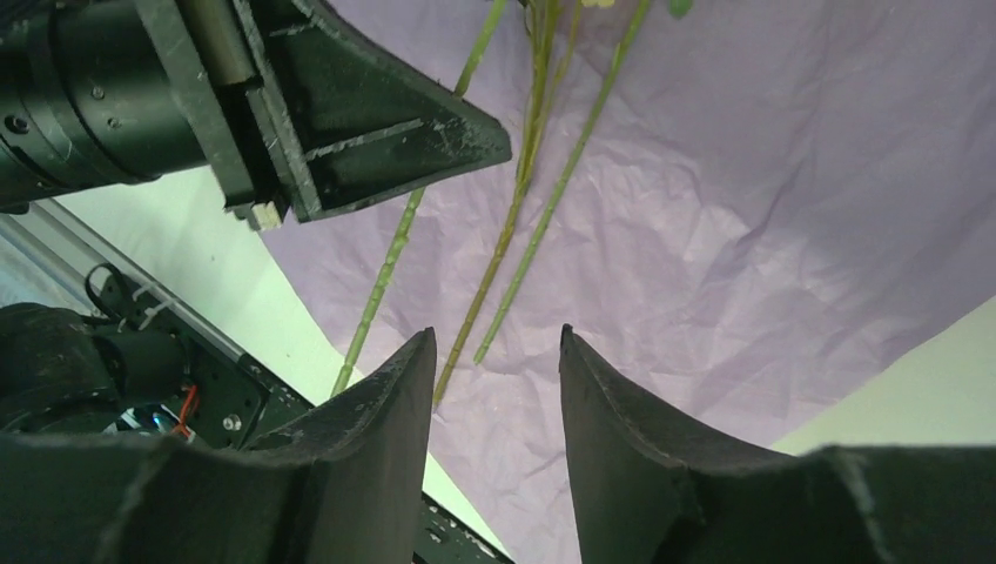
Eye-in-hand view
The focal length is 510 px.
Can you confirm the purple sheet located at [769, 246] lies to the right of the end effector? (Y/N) Y
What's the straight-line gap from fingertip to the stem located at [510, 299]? 20.9 cm
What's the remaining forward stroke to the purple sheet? 12.0 cm
